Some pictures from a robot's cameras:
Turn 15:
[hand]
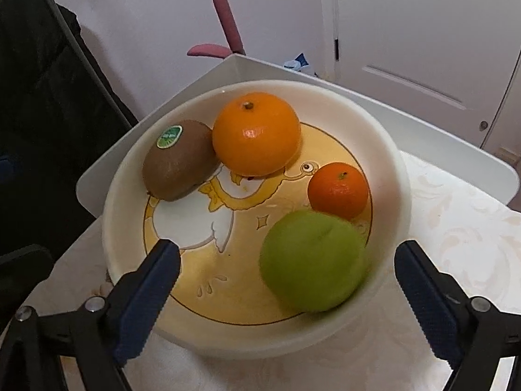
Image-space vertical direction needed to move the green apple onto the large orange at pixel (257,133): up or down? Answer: Up
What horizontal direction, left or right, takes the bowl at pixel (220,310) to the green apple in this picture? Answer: Right
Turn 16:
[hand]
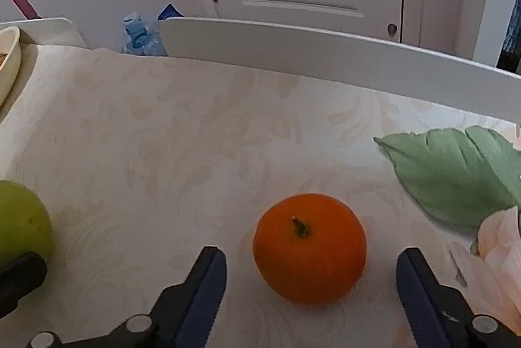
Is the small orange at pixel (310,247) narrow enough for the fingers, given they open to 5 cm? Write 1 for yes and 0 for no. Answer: 1
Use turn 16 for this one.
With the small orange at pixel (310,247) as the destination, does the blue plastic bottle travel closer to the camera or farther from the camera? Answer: Closer
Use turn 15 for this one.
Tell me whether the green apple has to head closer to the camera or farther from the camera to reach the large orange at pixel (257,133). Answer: Farther
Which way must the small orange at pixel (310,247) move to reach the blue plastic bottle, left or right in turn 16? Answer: Left
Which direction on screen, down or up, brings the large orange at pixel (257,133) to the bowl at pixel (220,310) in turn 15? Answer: Down
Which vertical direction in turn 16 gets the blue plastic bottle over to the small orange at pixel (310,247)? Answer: Down
